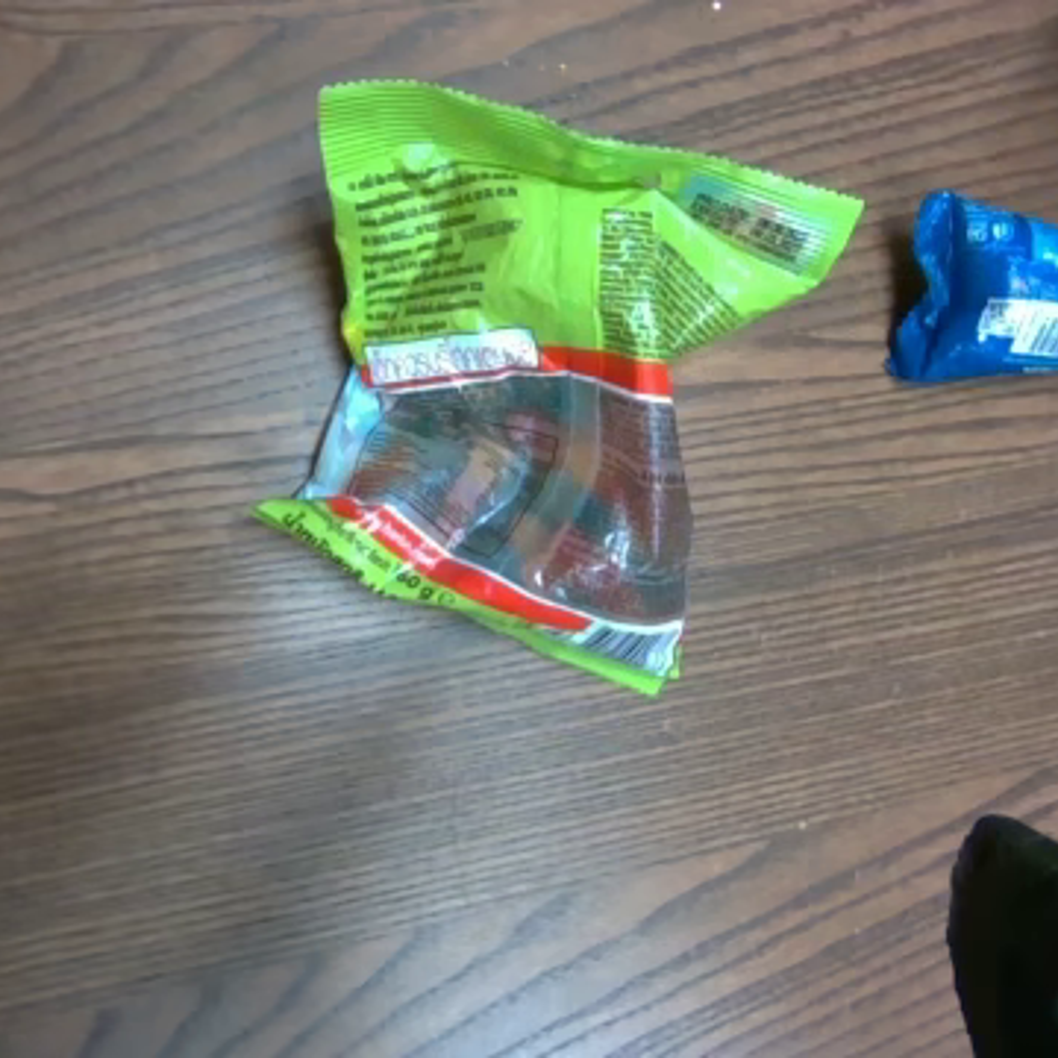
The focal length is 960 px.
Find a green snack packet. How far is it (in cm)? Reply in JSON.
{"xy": [559, 254], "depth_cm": 24.8}
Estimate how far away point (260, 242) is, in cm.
29.0
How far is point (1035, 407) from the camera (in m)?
0.338
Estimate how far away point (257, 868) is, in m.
0.285
